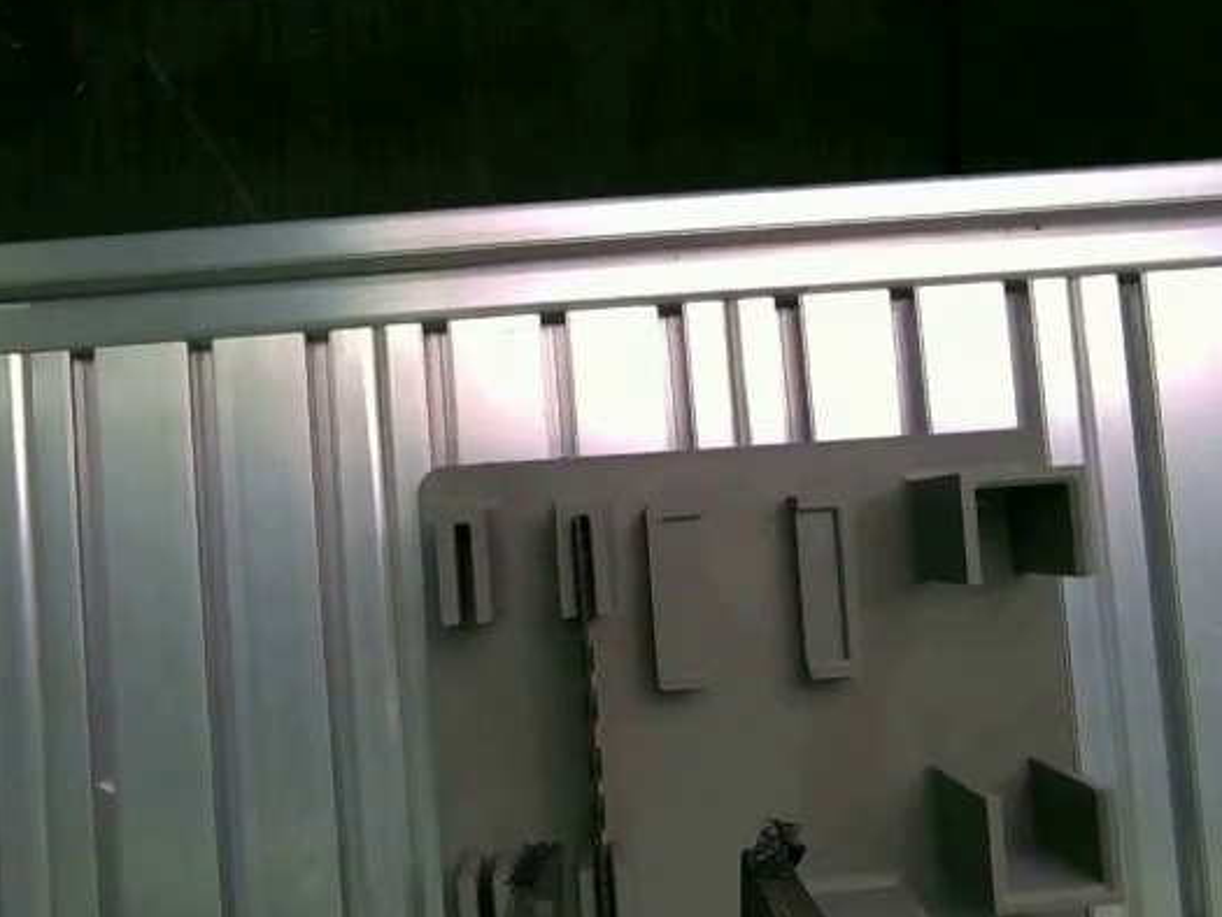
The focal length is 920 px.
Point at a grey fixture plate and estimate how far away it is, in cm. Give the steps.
Position in the image: (741, 715)
Edges: (436, 749), (1068, 705)
Apparent span = sqrt((1068 - 436)**2 + (749 - 705)**2) = 634 px
Physical span ~ 20.7 cm
Depth = focal length * physical span / apparent span = 920 * 20.7 / 634 = 30.0 cm
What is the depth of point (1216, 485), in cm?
31.2
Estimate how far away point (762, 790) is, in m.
0.298
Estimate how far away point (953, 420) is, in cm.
31.1
